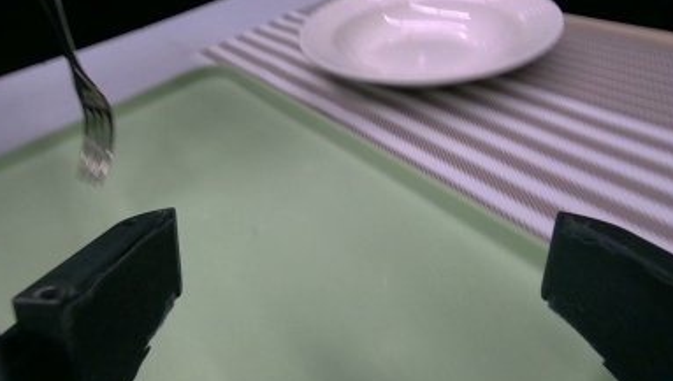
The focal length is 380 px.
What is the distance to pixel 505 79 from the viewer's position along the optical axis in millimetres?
306

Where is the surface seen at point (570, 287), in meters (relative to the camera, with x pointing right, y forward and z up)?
(0.048, 0.080, -0.020)

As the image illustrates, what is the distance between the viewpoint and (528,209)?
211 millimetres

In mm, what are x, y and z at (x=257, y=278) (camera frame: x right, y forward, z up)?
(-41, 195, -45)

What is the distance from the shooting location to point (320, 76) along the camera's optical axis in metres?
0.346

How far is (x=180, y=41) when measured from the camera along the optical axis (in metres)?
0.456

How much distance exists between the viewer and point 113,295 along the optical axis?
6.1cm

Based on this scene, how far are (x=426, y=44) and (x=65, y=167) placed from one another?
321 mm

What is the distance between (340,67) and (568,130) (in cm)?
16.1

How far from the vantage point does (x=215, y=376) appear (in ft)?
0.529

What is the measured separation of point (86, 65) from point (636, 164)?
20.82 inches

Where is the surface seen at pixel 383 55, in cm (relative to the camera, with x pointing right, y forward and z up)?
(4.3, 34.8, 12.3)

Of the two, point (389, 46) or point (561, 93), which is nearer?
point (561, 93)

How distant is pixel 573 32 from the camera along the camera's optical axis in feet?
1.161

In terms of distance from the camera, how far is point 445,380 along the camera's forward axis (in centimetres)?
15.1

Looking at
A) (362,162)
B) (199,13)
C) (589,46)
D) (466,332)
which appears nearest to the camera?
(466,332)

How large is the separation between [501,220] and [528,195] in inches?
1.49

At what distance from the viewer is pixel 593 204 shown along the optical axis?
0.685 feet

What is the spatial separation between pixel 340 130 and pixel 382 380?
6.29 inches

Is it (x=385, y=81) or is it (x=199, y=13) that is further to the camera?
(x=199, y=13)

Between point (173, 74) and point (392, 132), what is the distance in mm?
250

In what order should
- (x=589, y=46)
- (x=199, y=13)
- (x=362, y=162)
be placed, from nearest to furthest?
1. (x=362, y=162)
2. (x=589, y=46)
3. (x=199, y=13)

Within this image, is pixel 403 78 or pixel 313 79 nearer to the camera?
pixel 403 78
